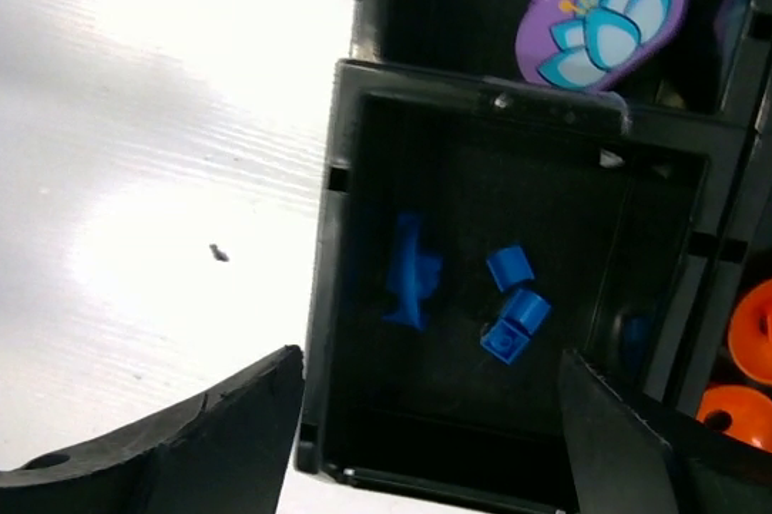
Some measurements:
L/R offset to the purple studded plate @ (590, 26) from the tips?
Laterally, the purple studded plate @ (590, 26) lies away from the gripper tips by 5.5 cm to the right.

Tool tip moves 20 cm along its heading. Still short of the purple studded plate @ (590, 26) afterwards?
No

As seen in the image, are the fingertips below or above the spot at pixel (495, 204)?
In the image, the fingertips are below the spot at pixel (495, 204).

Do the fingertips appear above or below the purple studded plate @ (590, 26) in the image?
In the image, the fingertips are below the purple studded plate @ (590, 26).

